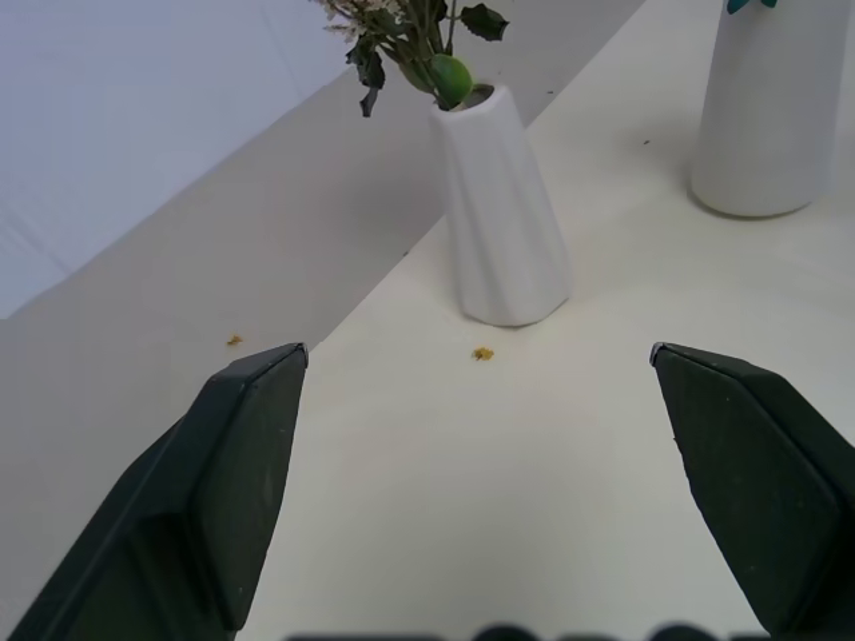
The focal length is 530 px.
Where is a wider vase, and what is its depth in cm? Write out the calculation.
Pixel: (512, 267)
Edge pixels: (484, 86), (520, 325)
Size in the image = sqrt((520 - 484)**2 + (325 - 86)**2) = 242 px
True size ~ 14.6 cm
Depth = focal length * true size / size in the image = 530 * 14.6 / 242 = 32.0 cm
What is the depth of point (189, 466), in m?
0.06
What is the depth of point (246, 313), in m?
0.45
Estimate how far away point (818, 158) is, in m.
0.32
